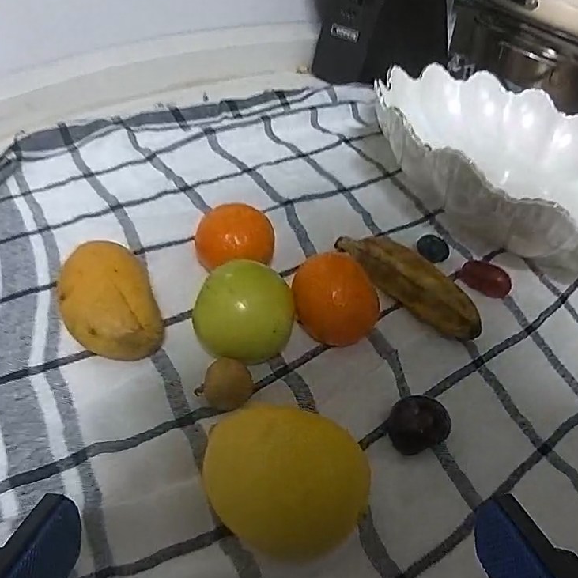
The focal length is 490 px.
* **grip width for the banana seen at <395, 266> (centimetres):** 2.9
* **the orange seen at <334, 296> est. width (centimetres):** 4.0
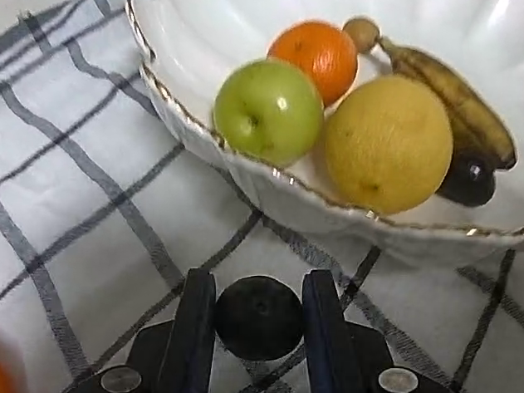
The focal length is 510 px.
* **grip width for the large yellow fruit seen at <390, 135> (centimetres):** 5.4
